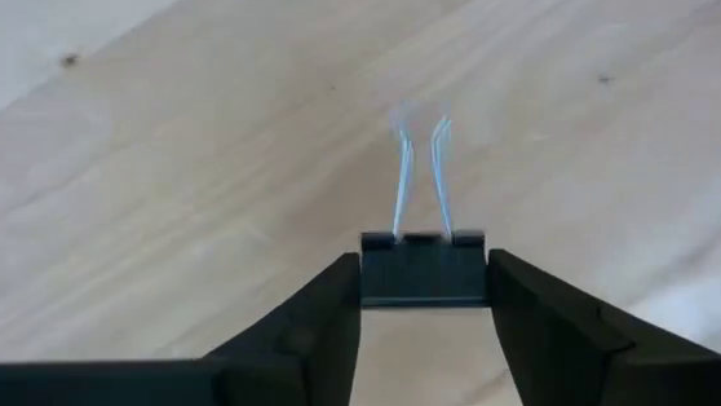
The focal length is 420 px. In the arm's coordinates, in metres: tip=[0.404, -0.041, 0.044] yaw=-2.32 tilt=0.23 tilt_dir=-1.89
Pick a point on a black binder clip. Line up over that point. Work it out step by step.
Black binder clip: at (421, 272)
Where the gripper would land: (420, 264)
Offset right in the picture ≈ -0.003 m
Offset up in the picture ≈ 0.002 m
Picture right, in the arm's axes = (cos(yaw), sin(yaw)) = (cos(-2.32), sin(-2.32)) = (-0.681, -0.732)
Picture up, in the arm's axes = (-sin(yaw), cos(yaw)) = (0.732, -0.681)
Move = offset right * picture right + offset up * picture up = -0.003 * (-0.681, -0.732) + 0.002 * (0.732, -0.681) = (0.004, 0.001) m
Goal = tip + move = (0.404, -0.041) + (0.004, 0.001) = (0.408, -0.040) m
Length of the move = sqrt(0.004^2 + 0.001^2) = 0.004 m
Lined up to begin with (within 0.02 m)? 0.004 < 0.02, so yes
